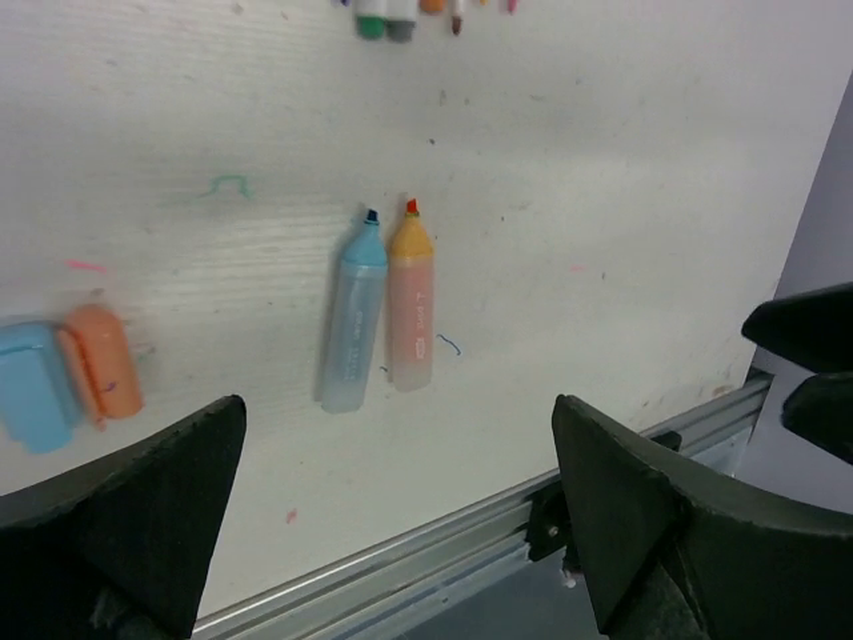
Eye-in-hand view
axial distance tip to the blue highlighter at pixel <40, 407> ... 0.8 in
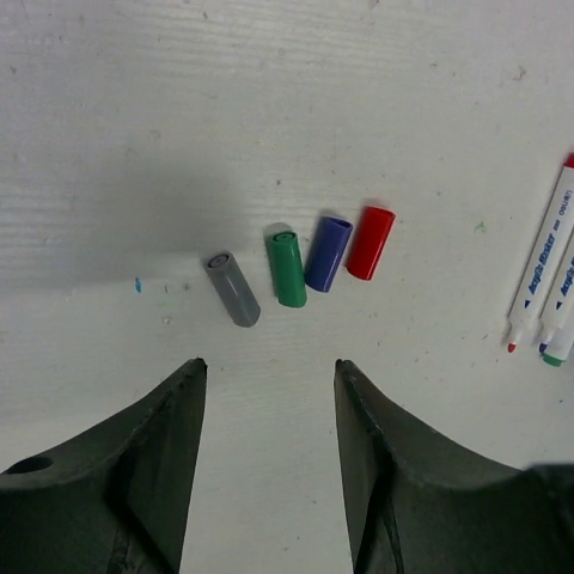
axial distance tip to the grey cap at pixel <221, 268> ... 1.8 in
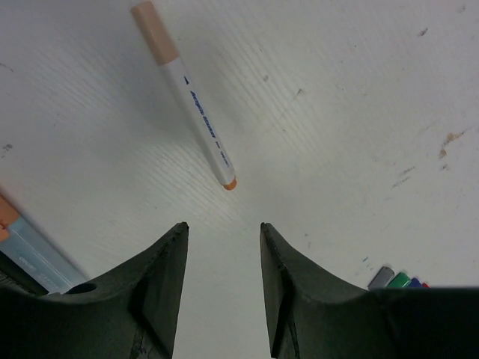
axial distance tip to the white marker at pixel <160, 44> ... 3.4 in
